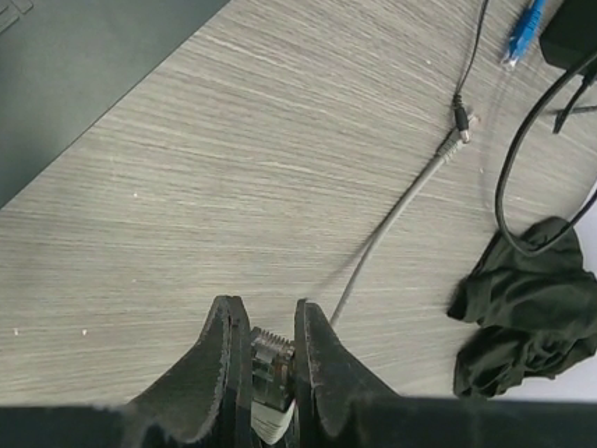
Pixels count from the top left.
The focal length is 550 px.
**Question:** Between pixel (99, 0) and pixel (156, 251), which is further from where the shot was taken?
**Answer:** pixel (156, 251)

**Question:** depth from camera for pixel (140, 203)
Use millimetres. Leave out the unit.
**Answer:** 266

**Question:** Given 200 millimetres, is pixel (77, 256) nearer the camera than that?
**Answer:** no

